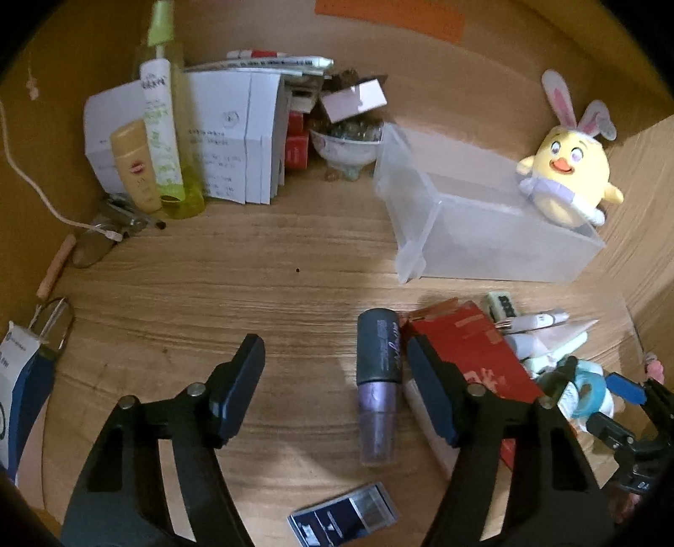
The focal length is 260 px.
Compute the depth of point (363, 218) in camera coordinates.
A. 25.2 cm B. 6.1 cm C. 12.4 cm D. 3.0 cm
-> A
depth of point (374, 134)
A. 26.8 cm B. 46.4 cm C. 80.4 cm
-> A
Estimate the distance from the camera to point (474, 193).
A. 18.2 cm B. 53.3 cm C. 31.1 cm D. 91.3 cm
-> C
Please report the distance between the lens and point (314, 94).
A. 22.7 cm B. 7.6 cm C. 15.8 cm D. 11.0 cm
-> A
Please report the distance between the lens and point (382, 349).
A. 28.5 cm B. 13.2 cm
-> B
